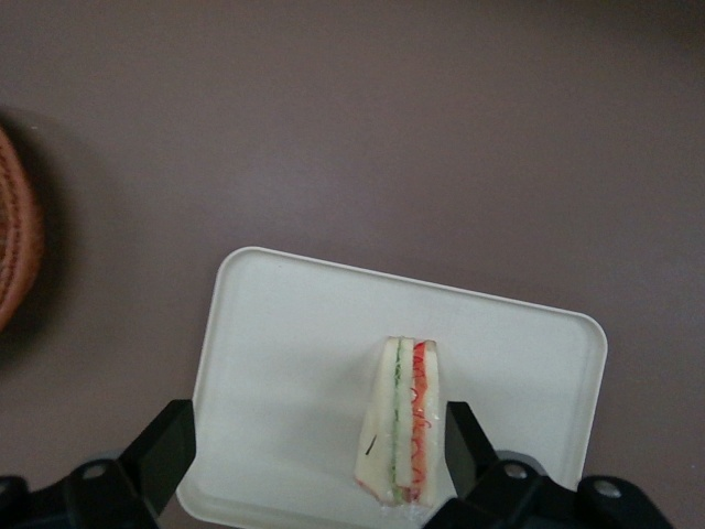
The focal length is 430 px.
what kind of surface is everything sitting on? A plain brownish-grey flat surface
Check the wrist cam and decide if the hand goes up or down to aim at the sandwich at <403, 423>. I'd say down.
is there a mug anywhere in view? No, there's no mug in view.
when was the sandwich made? Can't tell from the photo when it was made.
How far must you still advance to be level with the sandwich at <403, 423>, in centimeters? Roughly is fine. Close to 20 centimetres.
